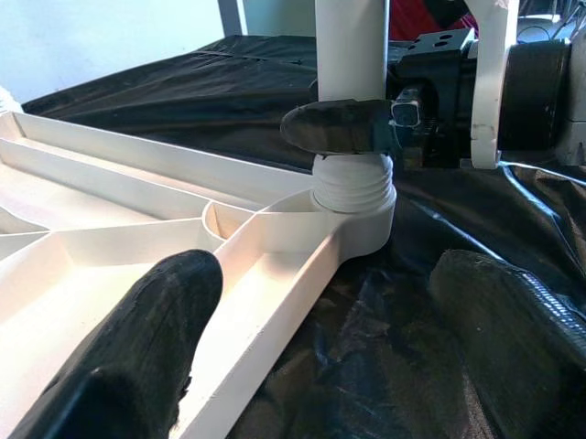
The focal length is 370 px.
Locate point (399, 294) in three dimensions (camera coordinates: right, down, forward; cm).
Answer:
(5.9, 4.0, 20.4)

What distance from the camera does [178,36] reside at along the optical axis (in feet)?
2.632

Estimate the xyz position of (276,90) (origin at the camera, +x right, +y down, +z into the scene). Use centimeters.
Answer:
(-2.2, -17.6, 48.7)

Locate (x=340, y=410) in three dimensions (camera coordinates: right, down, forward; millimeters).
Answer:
(20, 81, 157)

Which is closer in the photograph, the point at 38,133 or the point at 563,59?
the point at 563,59

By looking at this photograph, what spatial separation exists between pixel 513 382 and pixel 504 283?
1.9 centimetres

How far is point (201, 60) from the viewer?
68.0 centimetres

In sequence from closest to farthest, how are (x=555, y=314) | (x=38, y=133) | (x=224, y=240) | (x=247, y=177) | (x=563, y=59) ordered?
1. (x=555, y=314)
2. (x=563, y=59)
3. (x=224, y=240)
4. (x=247, y=177)
5. (x=38, y=133)

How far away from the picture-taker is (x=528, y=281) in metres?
0.071

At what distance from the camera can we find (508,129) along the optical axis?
163mm

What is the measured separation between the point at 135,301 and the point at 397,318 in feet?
0.500

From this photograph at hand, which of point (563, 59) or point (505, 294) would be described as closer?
point (505, 294)

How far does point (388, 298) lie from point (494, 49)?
5.08 inches

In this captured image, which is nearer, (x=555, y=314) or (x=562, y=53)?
(x=555, y=314)

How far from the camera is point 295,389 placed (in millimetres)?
167

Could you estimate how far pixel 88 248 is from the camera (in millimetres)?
239

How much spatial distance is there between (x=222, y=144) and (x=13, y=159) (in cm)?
21.4

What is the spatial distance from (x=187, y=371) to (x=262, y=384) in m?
0.098

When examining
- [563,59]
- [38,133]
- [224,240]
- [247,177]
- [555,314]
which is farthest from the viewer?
[38,133]

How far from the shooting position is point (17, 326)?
20.9cm

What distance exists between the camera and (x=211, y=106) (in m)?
0.467

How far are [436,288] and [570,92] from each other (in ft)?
0.387

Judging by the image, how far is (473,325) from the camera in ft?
0.271
